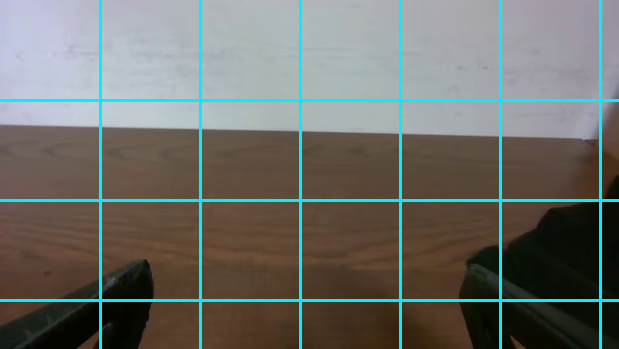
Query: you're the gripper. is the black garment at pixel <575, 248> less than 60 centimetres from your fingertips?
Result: yes
